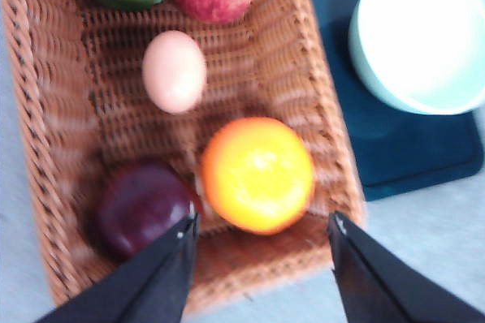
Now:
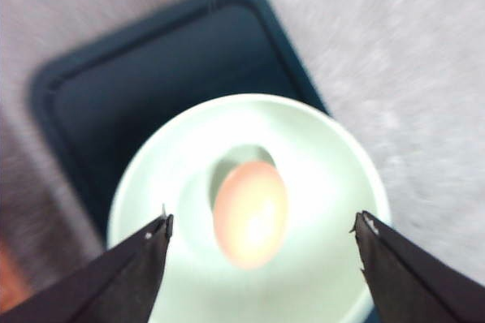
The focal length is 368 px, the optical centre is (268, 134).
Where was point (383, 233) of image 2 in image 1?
on the gripper
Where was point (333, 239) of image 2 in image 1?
[454, 76]
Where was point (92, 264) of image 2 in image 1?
on the gripper
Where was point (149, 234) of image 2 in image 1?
on the gripper
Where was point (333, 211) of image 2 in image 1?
[456, 61]
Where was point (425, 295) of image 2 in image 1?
on the gripper
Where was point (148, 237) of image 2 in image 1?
on the gripper
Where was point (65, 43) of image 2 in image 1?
out of view
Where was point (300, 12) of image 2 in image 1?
out of view
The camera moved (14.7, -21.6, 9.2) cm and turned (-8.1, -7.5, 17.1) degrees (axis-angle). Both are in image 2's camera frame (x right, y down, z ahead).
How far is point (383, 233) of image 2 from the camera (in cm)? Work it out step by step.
Match in image 1: it moves with the camera, so can't triangulate
Estimated depth ≈ 11.0 cm
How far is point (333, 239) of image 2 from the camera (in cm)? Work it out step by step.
Match in image 1: (454, 76)
Lens distortion: small
With the camera's turn undone = (454, 76) rotated by (8.1, 7.5, -17.1) degrees = (491, -53)
Parallax in y = -53 - 239 = -292 px
Pixels from centre = -53 - 134 = -187 px
Depth = (focal length × move down - pixels from centre × move ahead) / parallax = (368 × (-21.6) - (-187) × 9.2) / (-292) = (-7948.8 - (-1720.4)) / (-292) = -6228.4 / (-292) = 21.3 cm
